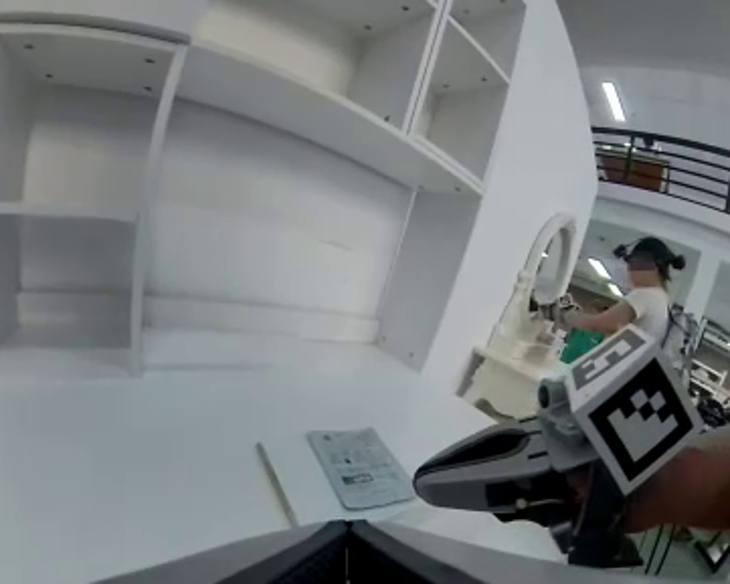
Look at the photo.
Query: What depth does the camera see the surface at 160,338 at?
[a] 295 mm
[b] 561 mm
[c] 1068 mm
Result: [b]
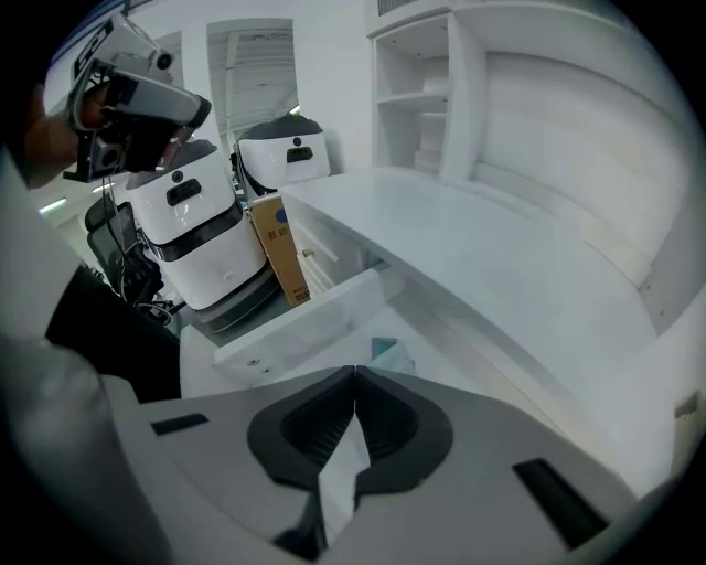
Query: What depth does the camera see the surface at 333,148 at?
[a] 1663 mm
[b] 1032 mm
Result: [b]
